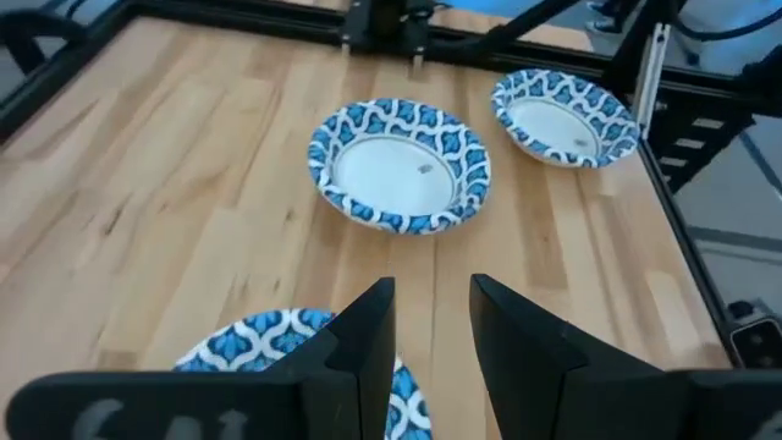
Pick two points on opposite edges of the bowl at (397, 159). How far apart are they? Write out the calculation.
Physical size ~ 17.9 cm
Opposite edges: (309, 145), (489, 186)
Size in the image = sqrt((489 - 309)**2 + (186 - 145)**2) = 185 px
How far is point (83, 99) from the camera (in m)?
0.45
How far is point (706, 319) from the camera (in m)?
0.38
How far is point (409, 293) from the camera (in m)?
0.35
